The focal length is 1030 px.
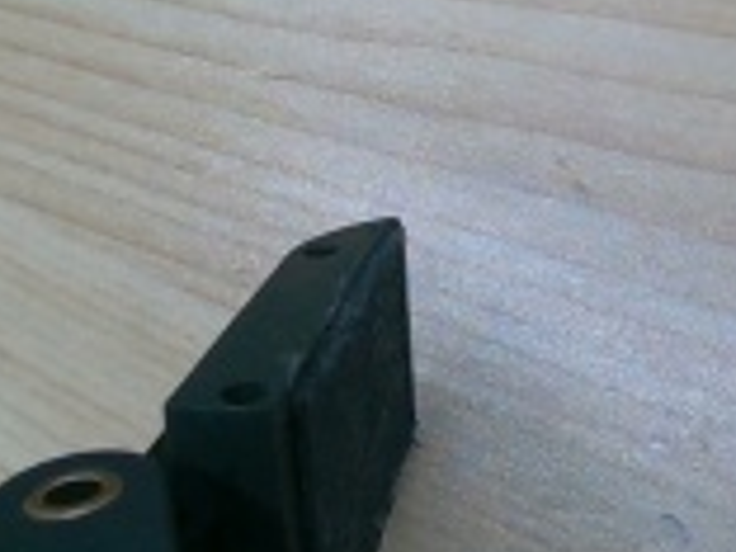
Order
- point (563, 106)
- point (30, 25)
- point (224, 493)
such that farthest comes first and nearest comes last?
point (30, 25)
point (563, 106)
point (224, 493)

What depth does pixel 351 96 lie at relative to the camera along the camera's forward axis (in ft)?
0.443

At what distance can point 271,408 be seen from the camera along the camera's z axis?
68mm

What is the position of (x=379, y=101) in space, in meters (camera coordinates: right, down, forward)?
(0.002, -0.022, 0.134)

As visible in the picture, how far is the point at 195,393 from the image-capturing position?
7.1 centimetres

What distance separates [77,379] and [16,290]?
1.5cm

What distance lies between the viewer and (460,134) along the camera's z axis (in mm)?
129

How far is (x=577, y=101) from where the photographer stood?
128 millimetres

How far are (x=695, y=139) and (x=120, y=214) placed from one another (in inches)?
2.77

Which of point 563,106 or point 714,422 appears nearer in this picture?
point 714,422

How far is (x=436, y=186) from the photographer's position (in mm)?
126

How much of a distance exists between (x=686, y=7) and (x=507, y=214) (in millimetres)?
40

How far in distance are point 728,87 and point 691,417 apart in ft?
0.150

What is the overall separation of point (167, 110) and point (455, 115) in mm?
37

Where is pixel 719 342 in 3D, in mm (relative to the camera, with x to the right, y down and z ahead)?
(39, 7, 109)

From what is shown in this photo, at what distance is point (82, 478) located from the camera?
70mm

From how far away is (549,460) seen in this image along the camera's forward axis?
0.350 feet

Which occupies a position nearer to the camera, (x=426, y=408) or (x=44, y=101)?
(x=426, y=408)

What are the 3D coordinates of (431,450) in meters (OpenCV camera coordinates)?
(0.007, 0.018, 0.110)

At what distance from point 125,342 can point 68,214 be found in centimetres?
2.0

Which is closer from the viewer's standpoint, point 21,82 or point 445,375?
point 445,375

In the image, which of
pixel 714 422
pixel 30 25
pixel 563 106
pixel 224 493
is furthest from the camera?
pixel 30 25

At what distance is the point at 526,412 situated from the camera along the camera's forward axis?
110mm
